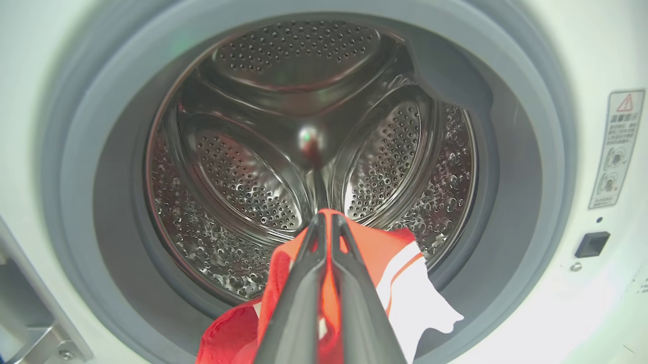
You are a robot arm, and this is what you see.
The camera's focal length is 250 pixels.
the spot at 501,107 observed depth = 4.8 inches
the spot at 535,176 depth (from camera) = 5.2 inches
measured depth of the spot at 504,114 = 4.8 inches
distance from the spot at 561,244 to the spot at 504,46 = 5.4 inches
